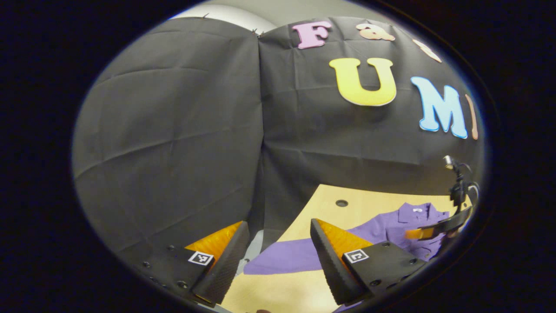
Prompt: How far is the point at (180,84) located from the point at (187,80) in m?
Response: 0.05

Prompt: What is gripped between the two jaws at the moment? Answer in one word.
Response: Nothing

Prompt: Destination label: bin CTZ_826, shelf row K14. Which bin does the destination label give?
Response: The label gives bin CTZ_826.

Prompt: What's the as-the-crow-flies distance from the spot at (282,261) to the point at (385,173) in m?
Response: 0.64

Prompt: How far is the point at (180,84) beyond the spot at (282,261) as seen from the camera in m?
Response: 0.13

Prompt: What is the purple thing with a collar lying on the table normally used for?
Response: It is a garment, normally worn on the upper body.

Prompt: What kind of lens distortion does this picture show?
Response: Strong fisheye, with dark rounded edges

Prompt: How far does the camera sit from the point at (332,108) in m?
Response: 0.65

